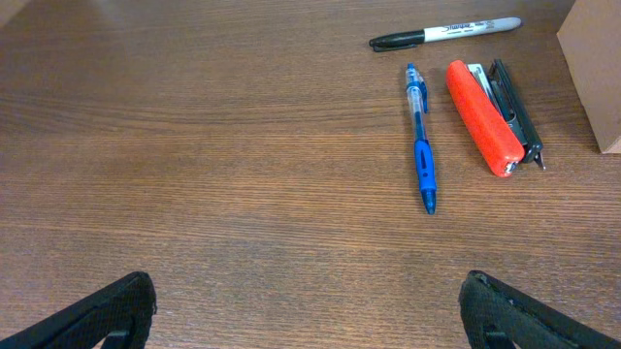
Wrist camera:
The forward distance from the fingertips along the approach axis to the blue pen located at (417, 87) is 0.194 metres.
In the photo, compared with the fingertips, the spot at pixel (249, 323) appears lower.
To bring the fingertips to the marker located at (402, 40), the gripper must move 0.086 metres to the right, 0.056 metres up and 0.251 metres forward.
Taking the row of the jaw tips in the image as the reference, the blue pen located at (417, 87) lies above it.
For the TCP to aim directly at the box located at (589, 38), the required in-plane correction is 0.209 metres to the right and 0.061 metres up.
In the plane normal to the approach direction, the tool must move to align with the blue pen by 0.088 metres to the right and 0.023 metres up.
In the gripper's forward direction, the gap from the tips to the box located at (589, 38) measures 0.186 metres.
